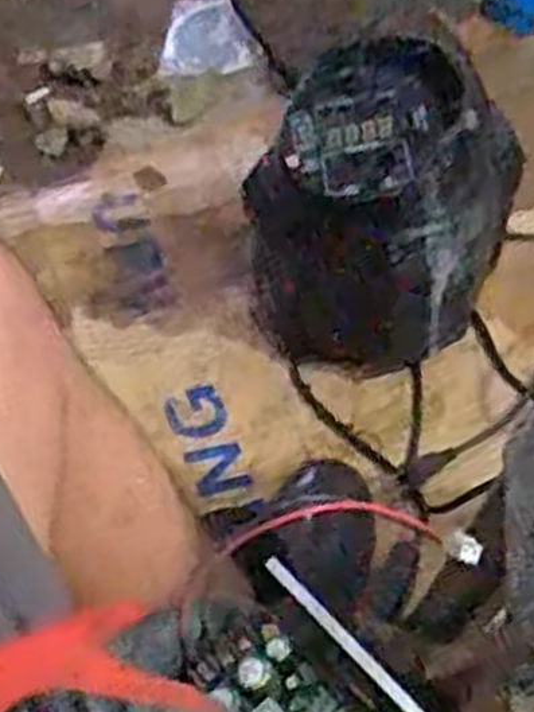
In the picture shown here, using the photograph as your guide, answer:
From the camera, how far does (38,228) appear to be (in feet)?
3.603

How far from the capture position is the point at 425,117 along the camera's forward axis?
2.720ft

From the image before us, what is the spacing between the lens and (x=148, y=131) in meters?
1.185

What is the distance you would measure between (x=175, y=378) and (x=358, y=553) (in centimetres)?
23.0

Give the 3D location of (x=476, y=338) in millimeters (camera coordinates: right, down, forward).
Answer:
(198, -15, 1005)

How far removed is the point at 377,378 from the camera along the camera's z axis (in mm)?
976

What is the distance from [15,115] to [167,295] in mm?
307

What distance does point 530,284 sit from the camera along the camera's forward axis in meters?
1.028

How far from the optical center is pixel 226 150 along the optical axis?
3.782 feet

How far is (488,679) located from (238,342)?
1.879ft

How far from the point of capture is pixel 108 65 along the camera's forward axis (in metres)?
1.274

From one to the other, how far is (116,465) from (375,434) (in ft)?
1.479

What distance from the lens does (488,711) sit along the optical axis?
1.535 ft

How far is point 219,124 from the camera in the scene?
1187 millimetres

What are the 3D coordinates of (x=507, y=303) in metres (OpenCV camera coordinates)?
(0.230, -0.049, 1.017)

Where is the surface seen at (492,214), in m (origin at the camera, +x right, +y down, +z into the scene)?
(0.188, -0.115, 0.893)
